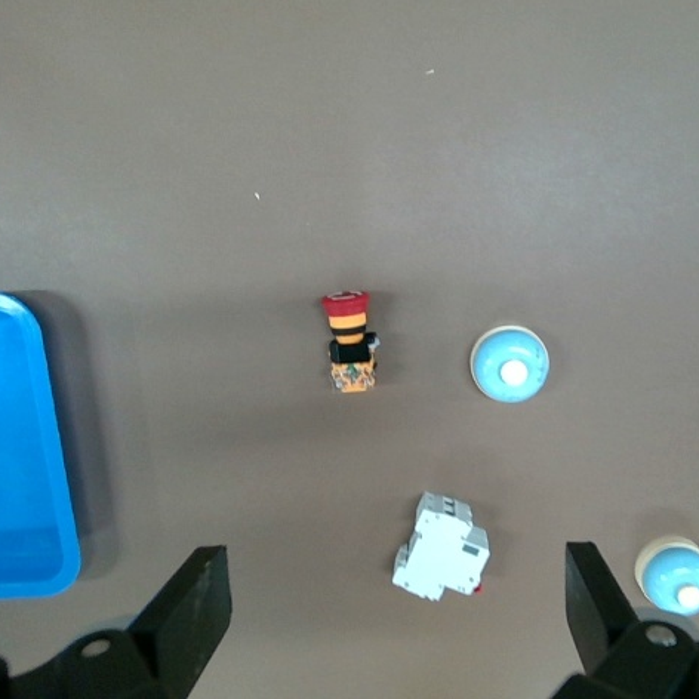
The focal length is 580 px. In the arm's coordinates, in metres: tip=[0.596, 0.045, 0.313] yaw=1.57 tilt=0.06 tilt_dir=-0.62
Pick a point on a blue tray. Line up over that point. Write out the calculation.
Blue tray: at (49, 433)
Where the gripper would land: (431, 353)
Error right in the image: about -0.310 m
Error up in the image: about -0.058 m
Image right, in the arm's axes = (cos(yaw), sin(yaw)) = (cos(1.57), sin(1.57)) = (0.001, 1.000)
Image up, in the arm's axes = (-sin(yaw), cos(yaw)) = (-1.000, 0.001)
Move = error right * image right + error up * image up = -0.310 * (0.001, 1.000) + (-0.058) * (-1.000, 0.001) = (0.058, -0.310) m
Target = tip + move = (0.596, 0.045) + (0.058, -0.310) = (0.654, -0.265) m
Distance to move = sqrt(0.058^2 + (-0.310)^2) = 0.315 m
Lined up already (within 0.02 m)? 0.315 >= 0.02, so no
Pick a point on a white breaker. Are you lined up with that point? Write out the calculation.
White breaker: at (442, 548)
Where the gripper would land: (431, 353)
Error right in the image: about 0.009 m
Error up in the image: about -0.160 m
Image right, in the arm's axes = (cos(yaw), sin(yaw)) = (cos(1.57), sin(1.57)) = (0.001, 1.000)
Image up, in the arm's axes = (-sin(yaw), cos(yaw)) = (-1.000, 0.001)
Move = error right * image right + error up * image up = 0.009 * (0.001, 1.000) + (-0.160) * (-1.000, 0.001) = (0.160, 0.009) m
Target = tip + move = (0.596, 0.045) + (0.160, 0.009) = (0.756, 0.054) m
Distance to move = sqrt(0.160^2 + 0.009^2) = 0.160 m
Lined up (within 0.02 m)? 0.160 >= 0.02, so no
